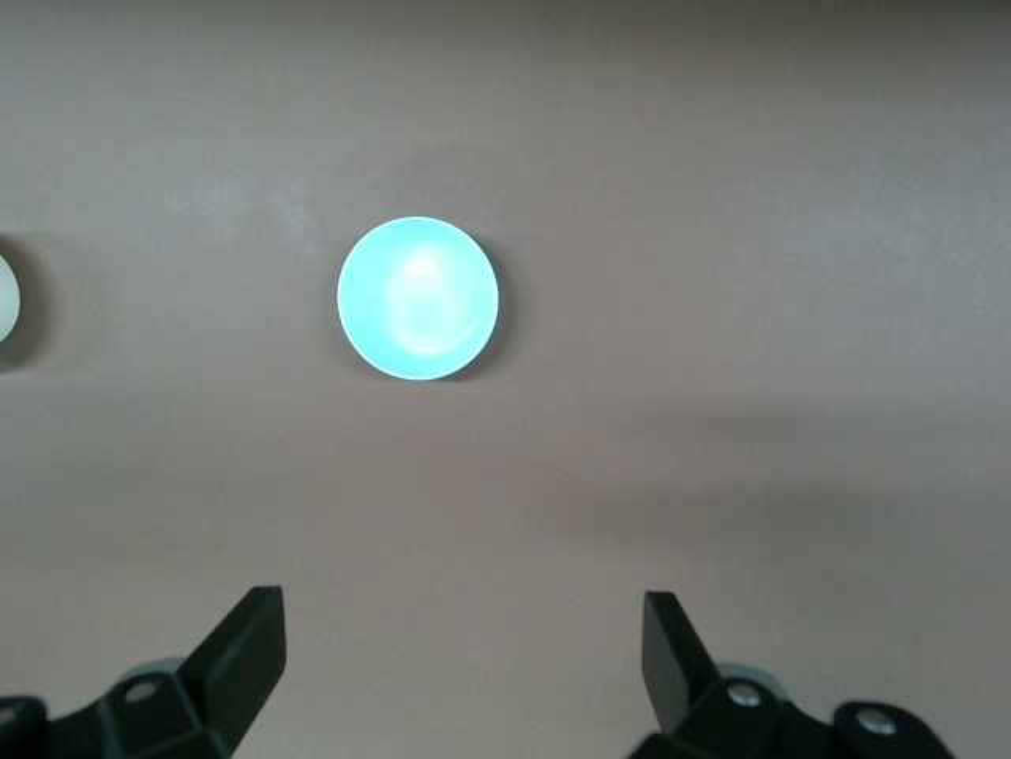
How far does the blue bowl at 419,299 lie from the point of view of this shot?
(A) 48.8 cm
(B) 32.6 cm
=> (A)
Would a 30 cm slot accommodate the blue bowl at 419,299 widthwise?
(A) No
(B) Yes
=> (B)
